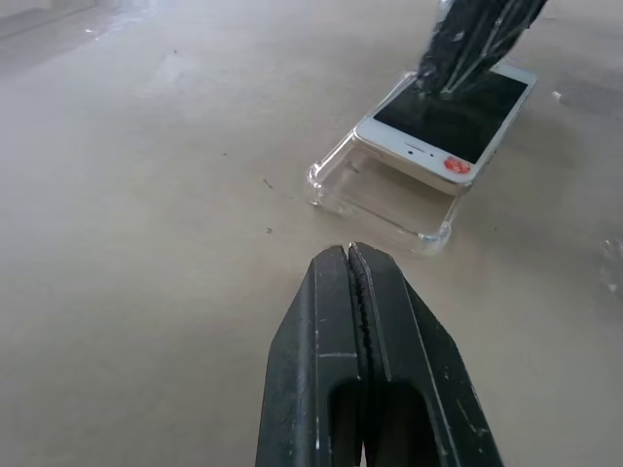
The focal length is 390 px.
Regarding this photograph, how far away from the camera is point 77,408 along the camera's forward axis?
4.01 inches

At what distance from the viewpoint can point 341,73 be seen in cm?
22.8

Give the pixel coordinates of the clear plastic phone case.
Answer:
[382,193]

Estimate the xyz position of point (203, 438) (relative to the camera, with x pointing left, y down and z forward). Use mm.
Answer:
(28, 53, 99)

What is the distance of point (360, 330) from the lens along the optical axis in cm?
6.6

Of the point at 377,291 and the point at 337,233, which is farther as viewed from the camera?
the point at 337,233

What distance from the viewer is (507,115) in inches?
7.49

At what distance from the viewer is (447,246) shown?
0.152m

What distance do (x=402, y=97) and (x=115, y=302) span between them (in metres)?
0.155

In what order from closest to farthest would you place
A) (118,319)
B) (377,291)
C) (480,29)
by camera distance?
(377,291) → (118,319) → (480,29)

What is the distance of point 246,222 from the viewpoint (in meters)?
0.149

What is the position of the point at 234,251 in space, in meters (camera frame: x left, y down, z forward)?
(0.028, 0.006, 0.139)

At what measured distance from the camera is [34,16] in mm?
232

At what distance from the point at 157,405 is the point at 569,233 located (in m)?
0.170

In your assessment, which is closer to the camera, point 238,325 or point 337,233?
point 238,325

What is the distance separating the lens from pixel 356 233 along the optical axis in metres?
0.151

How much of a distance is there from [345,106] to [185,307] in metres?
0.138

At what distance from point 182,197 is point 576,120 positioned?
22.3 centimetres
